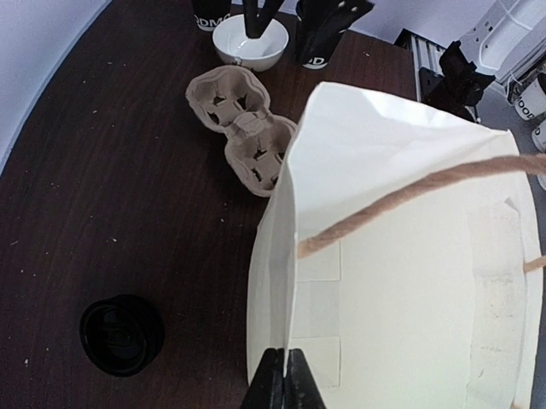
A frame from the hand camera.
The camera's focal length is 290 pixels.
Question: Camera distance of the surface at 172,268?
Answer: 0.343 m

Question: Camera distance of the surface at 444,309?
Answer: 0.213 m

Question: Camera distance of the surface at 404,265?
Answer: 0.220 m

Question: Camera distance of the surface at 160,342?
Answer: 0.297 m

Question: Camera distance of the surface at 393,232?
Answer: 0.224 m

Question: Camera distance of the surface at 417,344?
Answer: 0.204 m

